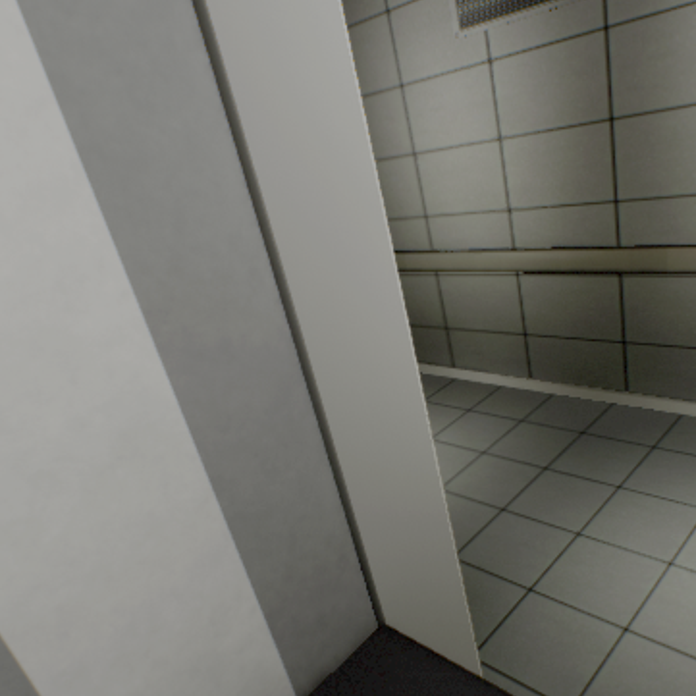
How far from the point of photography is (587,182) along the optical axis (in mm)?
4074

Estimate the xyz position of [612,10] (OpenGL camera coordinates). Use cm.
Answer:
(151, 189, -362)

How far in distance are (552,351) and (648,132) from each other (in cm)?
169

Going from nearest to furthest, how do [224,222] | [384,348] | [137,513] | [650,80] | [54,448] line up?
[54,448] → [137,513] → [224,222] → [384,348] → [650,80]

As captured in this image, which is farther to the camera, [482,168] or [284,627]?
[482,168]

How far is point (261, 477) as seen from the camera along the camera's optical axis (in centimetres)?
121

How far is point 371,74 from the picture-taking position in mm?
5063

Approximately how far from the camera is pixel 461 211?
4.90m

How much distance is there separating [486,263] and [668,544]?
2547mm

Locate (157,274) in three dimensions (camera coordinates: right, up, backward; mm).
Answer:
(-306, 113, -1045)

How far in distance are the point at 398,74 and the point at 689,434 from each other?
335cm

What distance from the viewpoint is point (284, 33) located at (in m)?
1.14

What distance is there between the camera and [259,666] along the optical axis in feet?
4.07

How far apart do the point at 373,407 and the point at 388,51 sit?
13.8ft

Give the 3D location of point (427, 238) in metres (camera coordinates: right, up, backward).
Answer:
(0.68, 0.90, -5.27)

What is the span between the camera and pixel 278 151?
1.15 m

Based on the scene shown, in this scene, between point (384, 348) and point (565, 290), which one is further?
point (565, 290)

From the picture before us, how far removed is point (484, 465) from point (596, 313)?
1.37 metres

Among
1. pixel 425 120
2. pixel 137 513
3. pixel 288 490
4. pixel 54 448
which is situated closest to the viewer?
pixel 54 448

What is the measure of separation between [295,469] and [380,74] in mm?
4412

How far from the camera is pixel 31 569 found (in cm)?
94

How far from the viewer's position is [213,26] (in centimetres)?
105

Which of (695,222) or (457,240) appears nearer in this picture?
(695,222)
